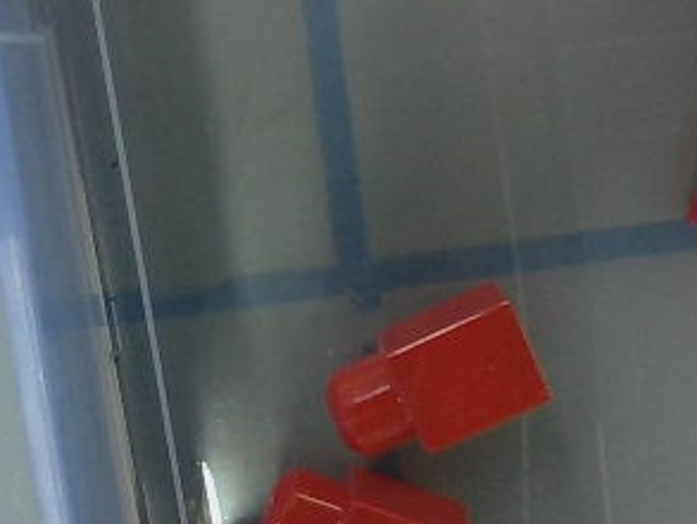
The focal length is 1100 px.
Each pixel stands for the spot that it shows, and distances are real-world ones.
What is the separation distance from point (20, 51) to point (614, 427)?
20.4 centimetres

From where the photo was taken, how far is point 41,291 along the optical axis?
0.994 feet

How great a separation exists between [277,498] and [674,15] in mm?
178

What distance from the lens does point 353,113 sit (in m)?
0.321

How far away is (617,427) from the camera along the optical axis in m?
0.336

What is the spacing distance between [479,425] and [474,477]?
47 mm

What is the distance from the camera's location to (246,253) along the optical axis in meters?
0.325

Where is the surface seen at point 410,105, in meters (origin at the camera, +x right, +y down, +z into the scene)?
(0.018, -0.045, 0.321)

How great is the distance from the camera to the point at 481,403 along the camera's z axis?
29.5 cm

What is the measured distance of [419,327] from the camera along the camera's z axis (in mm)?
308

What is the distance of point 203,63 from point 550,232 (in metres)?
0.112

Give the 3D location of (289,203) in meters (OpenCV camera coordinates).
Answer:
(-0.017, -0.017, 0.324)

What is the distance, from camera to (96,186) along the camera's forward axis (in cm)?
32.1

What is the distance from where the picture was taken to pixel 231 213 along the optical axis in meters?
0.324

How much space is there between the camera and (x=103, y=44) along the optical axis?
1.036 feet

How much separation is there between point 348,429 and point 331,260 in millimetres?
53

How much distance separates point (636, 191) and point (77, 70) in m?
0.165

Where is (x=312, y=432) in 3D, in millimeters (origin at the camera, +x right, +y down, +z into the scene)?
(-11, 52, 333)
